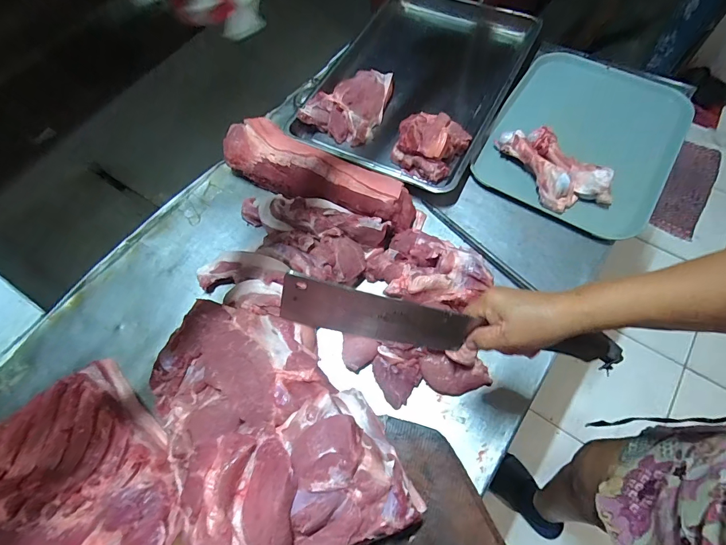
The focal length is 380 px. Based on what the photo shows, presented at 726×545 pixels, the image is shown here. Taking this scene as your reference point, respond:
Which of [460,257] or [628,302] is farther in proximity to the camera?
[460,257]

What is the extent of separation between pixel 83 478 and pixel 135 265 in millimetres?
361

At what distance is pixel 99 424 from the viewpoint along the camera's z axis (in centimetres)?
55.9

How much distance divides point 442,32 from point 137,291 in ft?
3.24

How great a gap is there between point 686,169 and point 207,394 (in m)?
1.93

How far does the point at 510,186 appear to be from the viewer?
76.1 centimetres

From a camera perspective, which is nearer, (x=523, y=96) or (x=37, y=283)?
(x=523, y=96)

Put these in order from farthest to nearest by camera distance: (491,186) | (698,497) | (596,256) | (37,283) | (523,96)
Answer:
1. (37,283)
2. (523,96)
3. (491,186)
4. (596,256)
5. (698,497)

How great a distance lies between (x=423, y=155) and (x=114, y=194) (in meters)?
1.67

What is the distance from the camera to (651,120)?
2.906 feet

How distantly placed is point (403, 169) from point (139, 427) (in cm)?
64.6

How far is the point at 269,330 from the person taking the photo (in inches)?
23.71

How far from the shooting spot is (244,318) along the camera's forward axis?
1.981ft

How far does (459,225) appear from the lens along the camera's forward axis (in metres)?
0.73

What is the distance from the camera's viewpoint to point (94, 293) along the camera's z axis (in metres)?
0.70

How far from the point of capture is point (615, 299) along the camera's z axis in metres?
0.36

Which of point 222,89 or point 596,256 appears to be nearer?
point 596,256

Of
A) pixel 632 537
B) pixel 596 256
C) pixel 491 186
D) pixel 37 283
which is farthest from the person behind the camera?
pixel 37 283

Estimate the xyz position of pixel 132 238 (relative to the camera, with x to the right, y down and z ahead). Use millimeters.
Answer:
(-466, -68, 771)

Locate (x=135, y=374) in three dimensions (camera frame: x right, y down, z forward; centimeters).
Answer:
(-38.1, 17.1, 63.8)

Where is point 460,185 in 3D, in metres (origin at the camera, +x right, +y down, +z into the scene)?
(0.197, -0.176, 0.769)

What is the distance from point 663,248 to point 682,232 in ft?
0.35

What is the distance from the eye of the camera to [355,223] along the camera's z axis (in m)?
0.68
